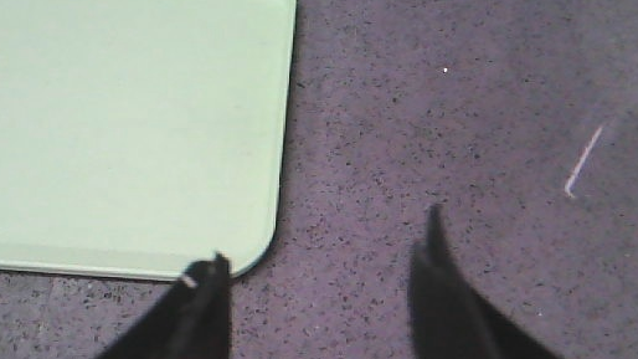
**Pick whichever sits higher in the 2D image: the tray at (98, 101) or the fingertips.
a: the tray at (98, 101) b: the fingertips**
a

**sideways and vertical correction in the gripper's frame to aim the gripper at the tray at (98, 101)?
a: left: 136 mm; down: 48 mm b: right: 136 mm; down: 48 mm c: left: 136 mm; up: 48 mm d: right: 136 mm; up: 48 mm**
a

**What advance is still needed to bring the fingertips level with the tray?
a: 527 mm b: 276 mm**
b

